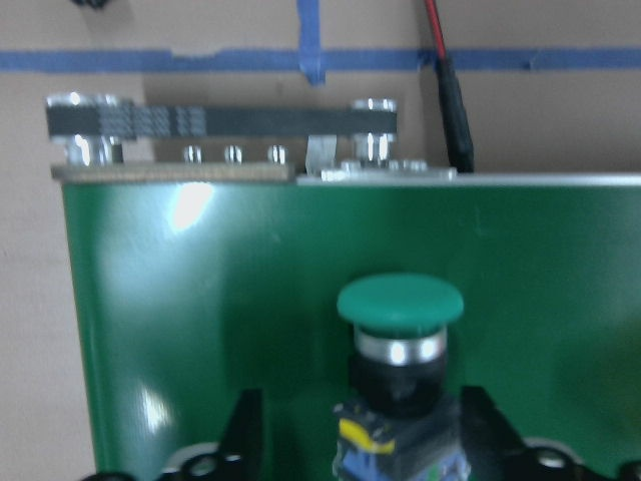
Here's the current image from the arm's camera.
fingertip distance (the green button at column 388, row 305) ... 41 mm
